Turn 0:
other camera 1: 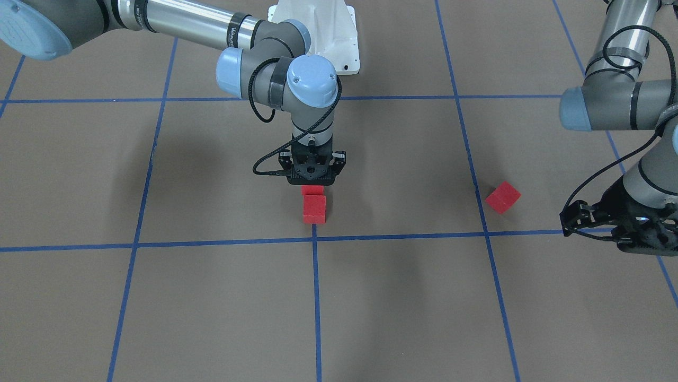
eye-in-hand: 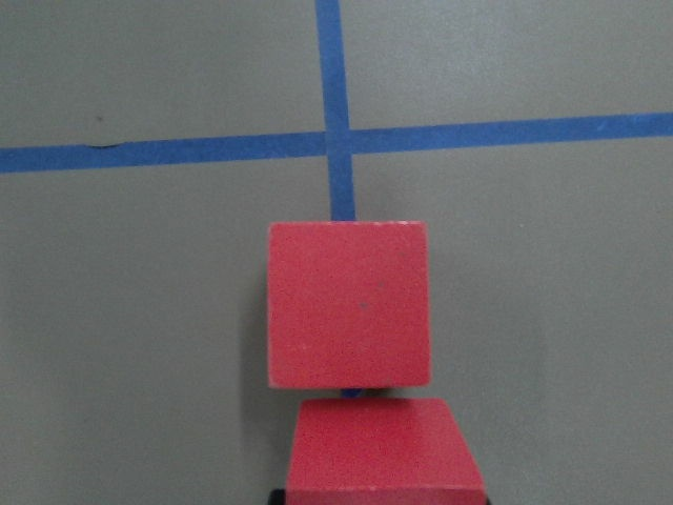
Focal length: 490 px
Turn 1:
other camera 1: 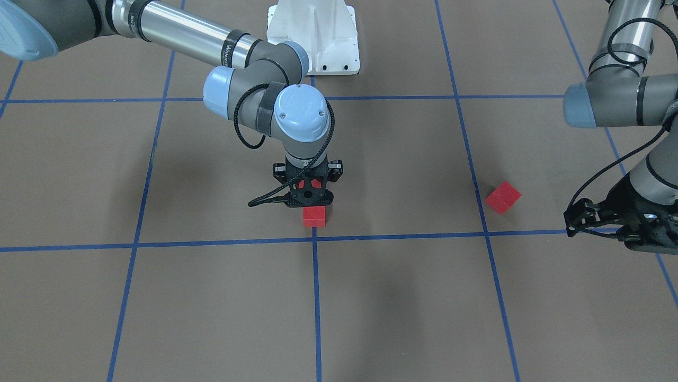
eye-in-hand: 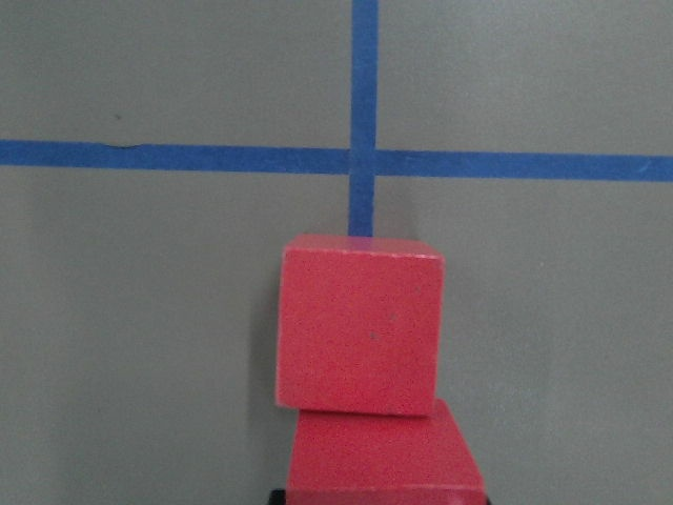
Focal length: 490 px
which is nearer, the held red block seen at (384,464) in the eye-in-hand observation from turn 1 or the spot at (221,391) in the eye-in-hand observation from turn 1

held red block seen at (384,464) in the eye-in-hand observation from turn 1

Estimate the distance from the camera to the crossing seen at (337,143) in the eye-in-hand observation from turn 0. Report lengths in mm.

200

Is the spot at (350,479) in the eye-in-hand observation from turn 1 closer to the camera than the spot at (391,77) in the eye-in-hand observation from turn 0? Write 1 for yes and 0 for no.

1

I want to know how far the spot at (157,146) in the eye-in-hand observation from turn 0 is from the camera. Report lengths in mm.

199

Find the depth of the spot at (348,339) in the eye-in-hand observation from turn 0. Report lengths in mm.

149

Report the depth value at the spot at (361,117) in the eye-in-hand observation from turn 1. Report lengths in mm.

190

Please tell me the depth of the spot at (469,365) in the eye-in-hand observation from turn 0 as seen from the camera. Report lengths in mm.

198

